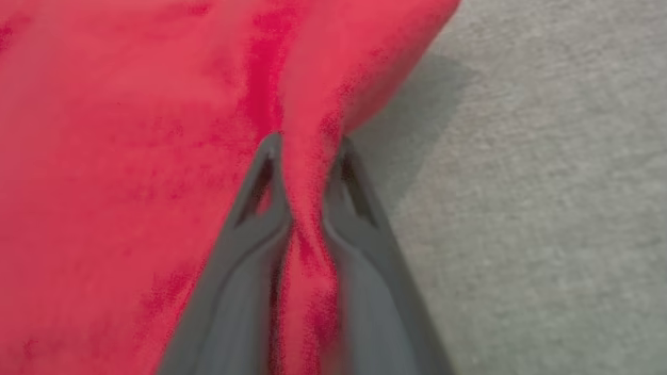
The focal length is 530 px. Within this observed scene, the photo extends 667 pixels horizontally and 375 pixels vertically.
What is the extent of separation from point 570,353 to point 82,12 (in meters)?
0.158

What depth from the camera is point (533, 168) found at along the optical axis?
11.8 centimetres

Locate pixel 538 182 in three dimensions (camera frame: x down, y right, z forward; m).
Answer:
(-0.001, 0.045, 0.117)

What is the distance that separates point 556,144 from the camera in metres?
0.119

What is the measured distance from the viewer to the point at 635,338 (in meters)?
0.101

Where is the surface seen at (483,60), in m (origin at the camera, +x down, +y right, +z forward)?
(-0.033, 0.039, 0.134)

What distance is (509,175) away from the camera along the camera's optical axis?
0.119 m

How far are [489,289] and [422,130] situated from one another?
0.041m

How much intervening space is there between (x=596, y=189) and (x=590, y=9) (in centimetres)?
5.2

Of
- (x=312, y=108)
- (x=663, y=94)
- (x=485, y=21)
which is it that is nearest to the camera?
(x=312, y=108)

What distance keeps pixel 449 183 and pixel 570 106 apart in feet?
0.113

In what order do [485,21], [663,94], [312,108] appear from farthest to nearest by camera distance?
[485,21] → [663,94] → [312,108]

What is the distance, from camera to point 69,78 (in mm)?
144

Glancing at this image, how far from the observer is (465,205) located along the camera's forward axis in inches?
4.67

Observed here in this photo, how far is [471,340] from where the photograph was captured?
0.107m

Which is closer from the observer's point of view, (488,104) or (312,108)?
(312,108)

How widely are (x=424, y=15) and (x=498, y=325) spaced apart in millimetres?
64

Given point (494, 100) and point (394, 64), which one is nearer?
point (394, 64)

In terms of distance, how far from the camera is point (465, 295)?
4.36 inches

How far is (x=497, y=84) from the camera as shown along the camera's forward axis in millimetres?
130

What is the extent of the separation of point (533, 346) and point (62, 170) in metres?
0.118

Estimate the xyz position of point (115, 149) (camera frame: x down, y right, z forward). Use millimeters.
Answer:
(-10, -56, 132)

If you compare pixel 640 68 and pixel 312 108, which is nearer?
pixel 312 108
